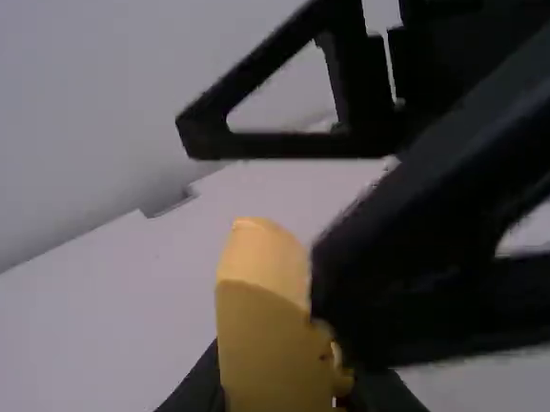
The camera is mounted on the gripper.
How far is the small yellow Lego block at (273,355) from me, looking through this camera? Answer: 2.4 inches.
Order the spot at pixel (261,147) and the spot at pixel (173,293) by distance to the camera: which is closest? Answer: The spot at pixel (261,147).
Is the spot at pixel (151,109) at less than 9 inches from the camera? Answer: No.
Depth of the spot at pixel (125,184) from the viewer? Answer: 18.1 inches.
